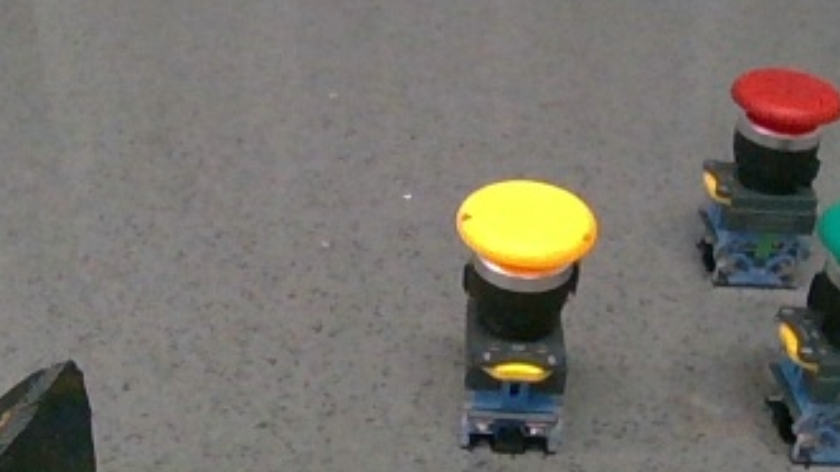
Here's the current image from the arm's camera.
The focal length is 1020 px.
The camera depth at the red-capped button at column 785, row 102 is 35.1 cm.
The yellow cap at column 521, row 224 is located 17.9 cm from the end effector's fingertips.
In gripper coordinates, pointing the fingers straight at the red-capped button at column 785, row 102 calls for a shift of 13.0 cm to the right and 8.7 cm down.
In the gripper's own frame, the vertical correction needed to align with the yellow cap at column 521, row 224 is 8.4 cm down.
